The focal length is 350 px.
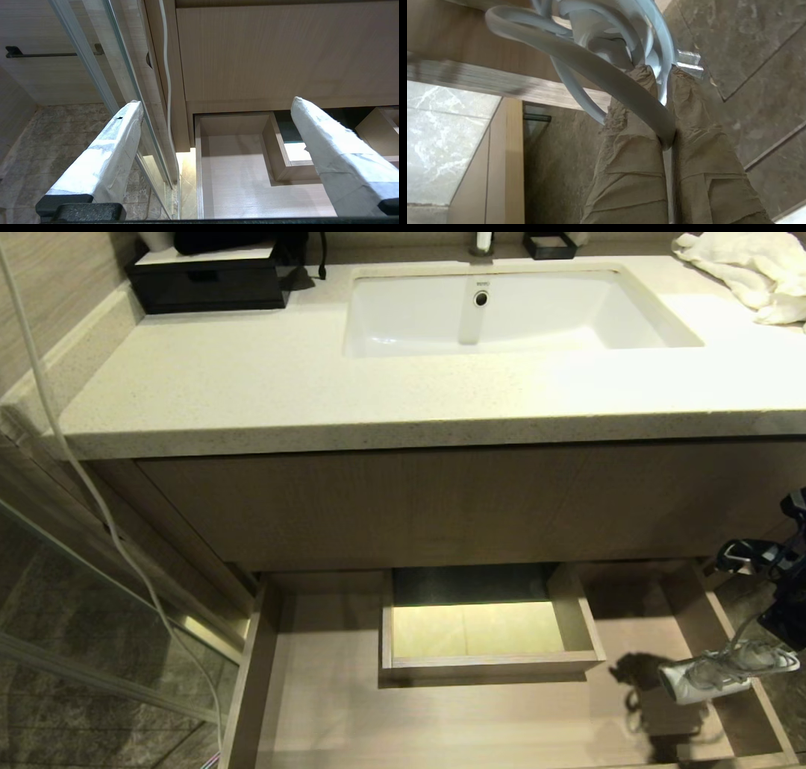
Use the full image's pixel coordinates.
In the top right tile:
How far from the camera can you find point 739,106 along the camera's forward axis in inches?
15.39

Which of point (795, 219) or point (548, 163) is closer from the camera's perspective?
point (795, 219)

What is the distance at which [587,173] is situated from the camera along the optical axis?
744mm

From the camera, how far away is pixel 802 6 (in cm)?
33.7

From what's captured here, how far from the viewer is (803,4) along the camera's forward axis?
13.23 inches

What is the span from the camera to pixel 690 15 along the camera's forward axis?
506 millimetres

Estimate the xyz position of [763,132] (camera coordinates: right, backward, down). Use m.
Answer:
(0.165, -0.357, 0.022)

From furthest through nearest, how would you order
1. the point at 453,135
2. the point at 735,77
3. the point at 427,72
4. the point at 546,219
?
the point at 453,135 > the point at 546,219 > the point at 735,77 > the point at 427,72

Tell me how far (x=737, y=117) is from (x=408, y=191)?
4.367ft

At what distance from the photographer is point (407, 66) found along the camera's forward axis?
0.935 ft

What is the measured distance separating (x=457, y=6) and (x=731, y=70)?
1.000 ft

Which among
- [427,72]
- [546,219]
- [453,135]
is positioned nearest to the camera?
[427,72]

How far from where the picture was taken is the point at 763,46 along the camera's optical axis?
1.225 feet

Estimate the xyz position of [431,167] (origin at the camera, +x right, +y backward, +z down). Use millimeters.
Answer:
(-601, -1255, 193)

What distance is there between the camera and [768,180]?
1.126 feet

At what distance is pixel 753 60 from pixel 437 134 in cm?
100.9

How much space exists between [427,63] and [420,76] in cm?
1.2

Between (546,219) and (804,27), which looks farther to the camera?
(546,219)

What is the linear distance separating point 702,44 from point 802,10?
149 mm

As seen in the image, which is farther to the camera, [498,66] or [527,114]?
[527,114]

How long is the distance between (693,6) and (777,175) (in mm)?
279

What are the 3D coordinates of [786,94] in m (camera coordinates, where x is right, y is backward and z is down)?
(0.181, -0.339, -0.017)

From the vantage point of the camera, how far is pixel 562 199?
2.753 ft
